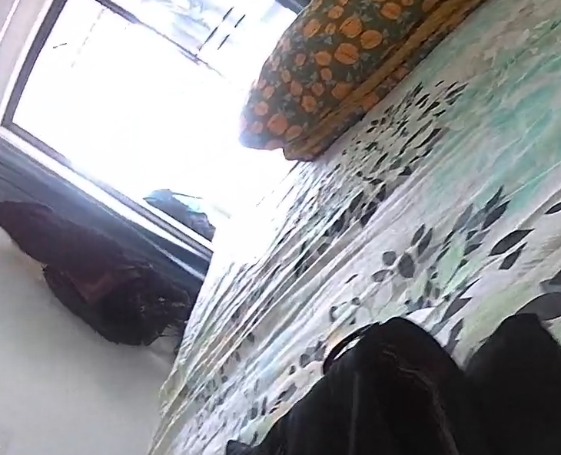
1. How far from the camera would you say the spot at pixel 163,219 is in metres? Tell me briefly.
About 3.40m.
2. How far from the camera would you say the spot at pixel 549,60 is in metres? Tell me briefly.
About 0.48m.
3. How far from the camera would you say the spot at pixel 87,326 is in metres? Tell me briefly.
About 2.74m.
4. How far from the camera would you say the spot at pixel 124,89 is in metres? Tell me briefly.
About 3.17m.
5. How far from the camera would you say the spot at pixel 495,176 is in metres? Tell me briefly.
About 0.41m.
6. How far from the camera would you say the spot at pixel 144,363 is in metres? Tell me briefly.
About 2.80m.
